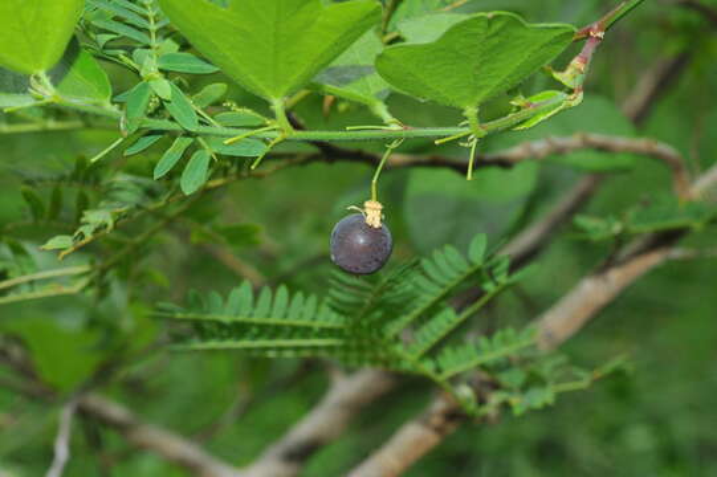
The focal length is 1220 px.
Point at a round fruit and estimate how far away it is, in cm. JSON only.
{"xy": [359, 245], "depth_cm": 21.5}
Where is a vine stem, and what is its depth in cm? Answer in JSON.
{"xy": [381, 167], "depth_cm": 20.8}
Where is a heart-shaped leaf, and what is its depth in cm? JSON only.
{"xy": [472, 60], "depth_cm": 17.7}
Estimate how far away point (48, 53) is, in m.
0.180
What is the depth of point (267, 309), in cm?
24.3
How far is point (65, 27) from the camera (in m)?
0.178
